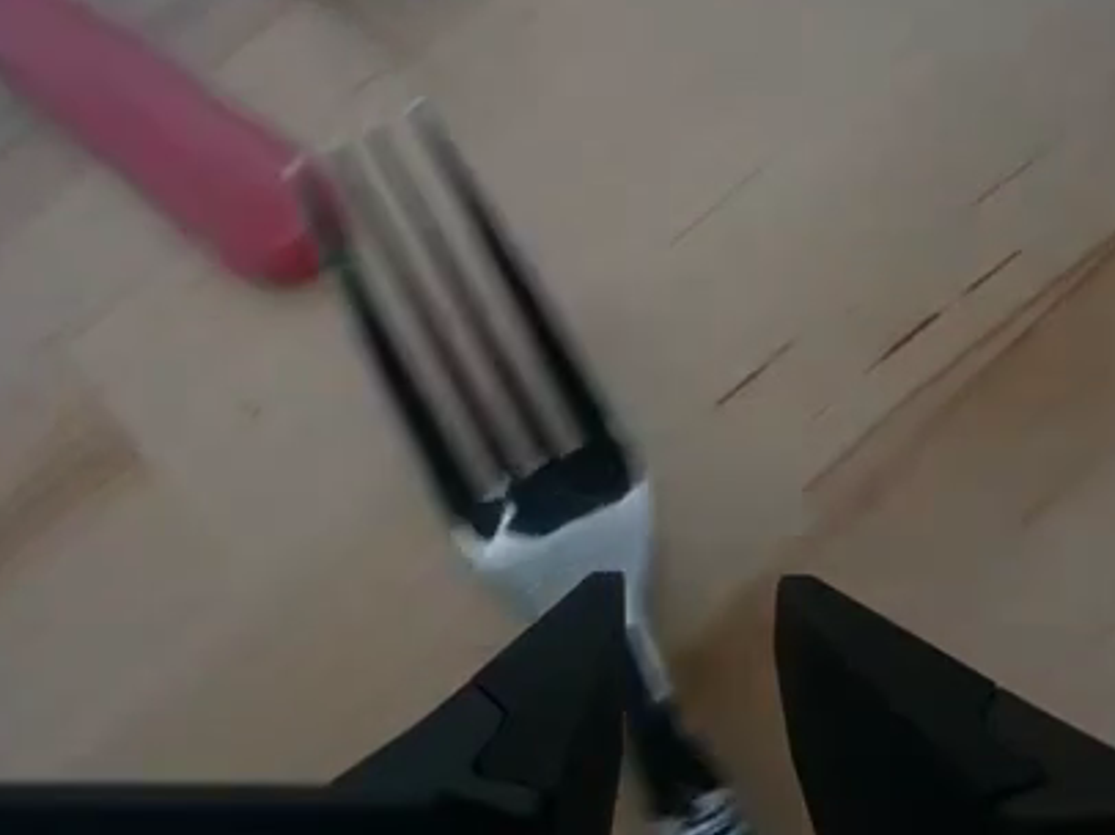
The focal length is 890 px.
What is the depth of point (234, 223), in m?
0.13
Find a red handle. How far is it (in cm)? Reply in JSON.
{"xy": [196, 155], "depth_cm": 12.8}
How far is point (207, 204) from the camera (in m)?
0.13
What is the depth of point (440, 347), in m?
0.13
